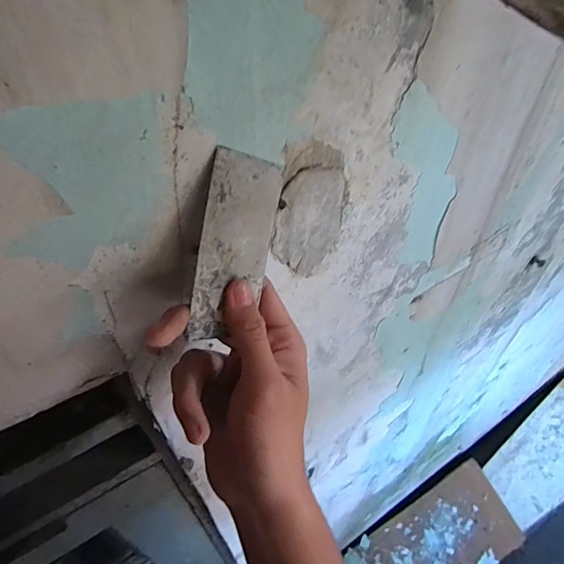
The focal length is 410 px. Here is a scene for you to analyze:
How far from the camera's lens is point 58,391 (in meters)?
0.252

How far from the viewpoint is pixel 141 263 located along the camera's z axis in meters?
0.230

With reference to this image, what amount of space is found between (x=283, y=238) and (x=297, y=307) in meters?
0.082

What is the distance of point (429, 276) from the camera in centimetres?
46.2

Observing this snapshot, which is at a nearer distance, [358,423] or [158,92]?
[158,92]

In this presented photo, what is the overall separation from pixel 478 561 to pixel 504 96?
2122mm

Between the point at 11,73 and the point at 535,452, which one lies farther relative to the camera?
the point at 535,452

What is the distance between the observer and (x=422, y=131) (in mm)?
294

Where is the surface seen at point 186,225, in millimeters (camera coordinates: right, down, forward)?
(-53, -32, 230)

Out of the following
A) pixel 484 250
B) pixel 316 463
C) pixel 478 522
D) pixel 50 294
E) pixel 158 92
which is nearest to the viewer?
pixel 158 92

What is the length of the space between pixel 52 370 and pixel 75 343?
0.022 meters

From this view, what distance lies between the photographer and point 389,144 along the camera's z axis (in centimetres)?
28.4

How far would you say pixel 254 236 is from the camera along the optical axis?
0.242 m

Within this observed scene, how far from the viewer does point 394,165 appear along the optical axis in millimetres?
302

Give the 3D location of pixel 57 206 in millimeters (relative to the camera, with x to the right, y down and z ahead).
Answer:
(-99, -33, 183)

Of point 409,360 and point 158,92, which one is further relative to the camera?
point 409,360

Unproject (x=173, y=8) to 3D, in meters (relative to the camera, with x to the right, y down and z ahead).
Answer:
(-0.042, -0.106, 0.161)

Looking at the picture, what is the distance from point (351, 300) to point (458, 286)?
213 millimetres

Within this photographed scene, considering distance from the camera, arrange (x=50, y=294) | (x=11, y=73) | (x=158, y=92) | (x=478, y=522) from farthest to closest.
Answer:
(x=478, y=522) → (x=50, y=294) → (x=158, y=92) → (x=11, y=73)

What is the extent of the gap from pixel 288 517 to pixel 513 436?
2.249 metres

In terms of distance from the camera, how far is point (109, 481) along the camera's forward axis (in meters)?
0.389

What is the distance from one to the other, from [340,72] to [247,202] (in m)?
0.086

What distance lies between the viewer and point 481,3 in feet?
0.823
